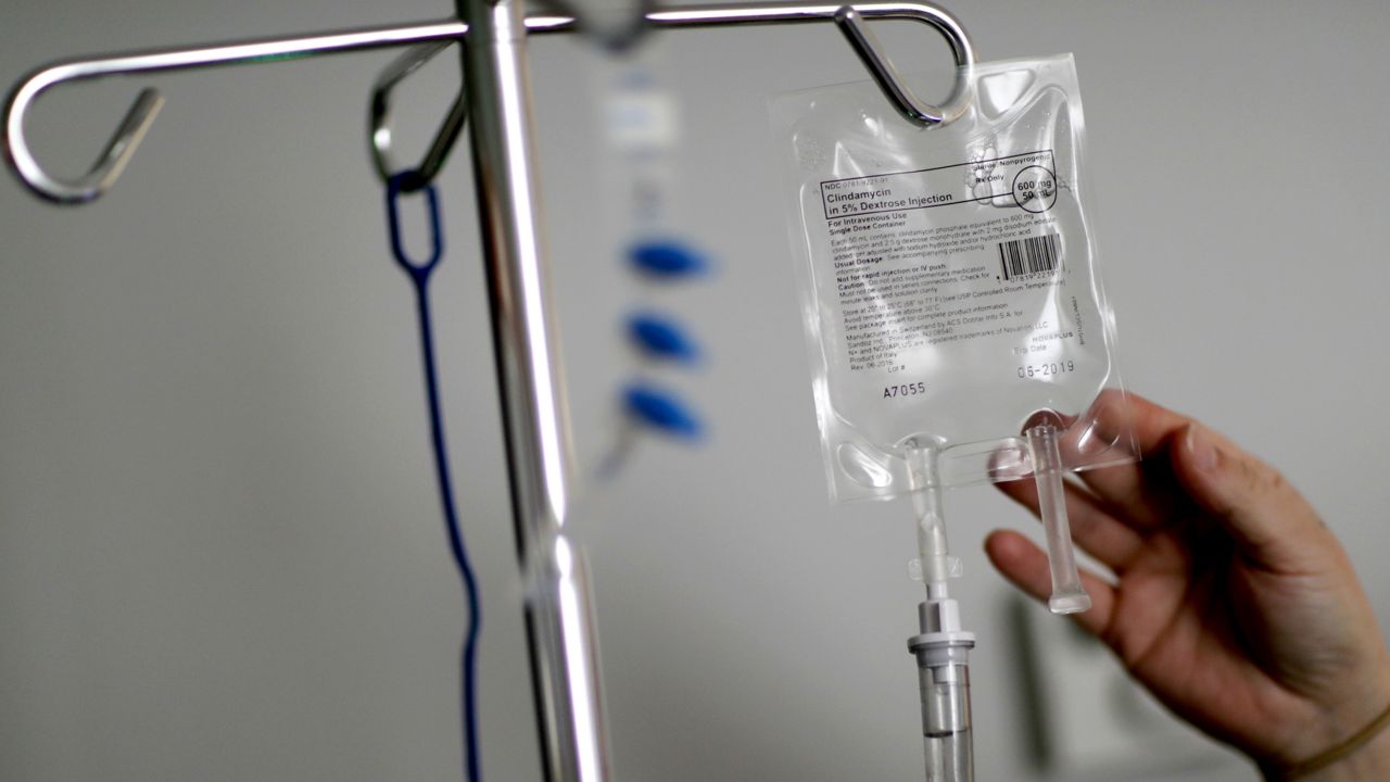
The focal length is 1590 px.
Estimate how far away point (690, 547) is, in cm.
70.0
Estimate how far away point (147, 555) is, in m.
0.650
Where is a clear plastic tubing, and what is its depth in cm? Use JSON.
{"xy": [1056, 520], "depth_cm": 48.6}
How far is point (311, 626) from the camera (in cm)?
66.0
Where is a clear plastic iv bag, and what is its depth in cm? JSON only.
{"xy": [951, 281], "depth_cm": 49.1}
